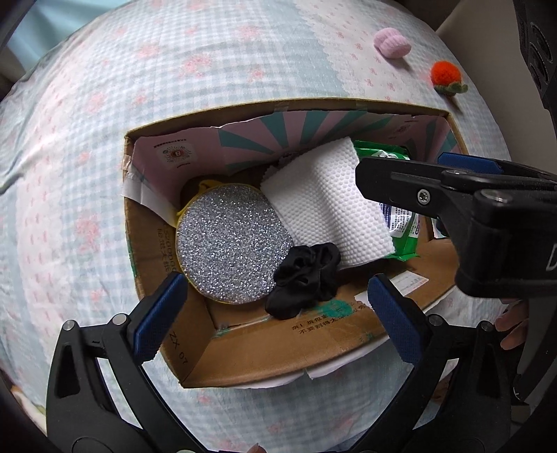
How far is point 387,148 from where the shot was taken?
17.3 cm

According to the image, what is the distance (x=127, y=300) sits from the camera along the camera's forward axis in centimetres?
18.1

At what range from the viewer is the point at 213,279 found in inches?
6.33

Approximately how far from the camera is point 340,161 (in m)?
0.17

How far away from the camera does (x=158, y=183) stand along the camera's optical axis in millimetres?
149

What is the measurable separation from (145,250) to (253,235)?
8.9 cm

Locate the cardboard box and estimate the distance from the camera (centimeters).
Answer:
(265, 342), 14.1 centimeters

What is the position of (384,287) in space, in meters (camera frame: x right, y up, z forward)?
(0.053, -0.037, 0.094)

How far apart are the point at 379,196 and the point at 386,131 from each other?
0.15 meters

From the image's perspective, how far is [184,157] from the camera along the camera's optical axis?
15.9 cm

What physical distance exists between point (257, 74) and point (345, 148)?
0.566ft

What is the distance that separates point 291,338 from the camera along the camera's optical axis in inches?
5.45

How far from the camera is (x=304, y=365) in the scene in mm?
108

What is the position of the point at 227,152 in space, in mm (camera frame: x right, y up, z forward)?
(-41, 50, 166)

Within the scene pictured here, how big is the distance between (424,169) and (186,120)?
135mm

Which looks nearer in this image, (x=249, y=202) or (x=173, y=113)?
(x=249, y=202)

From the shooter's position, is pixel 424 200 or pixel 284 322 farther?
pixel 284 322

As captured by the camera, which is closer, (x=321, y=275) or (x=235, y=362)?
(x=235, y=362)
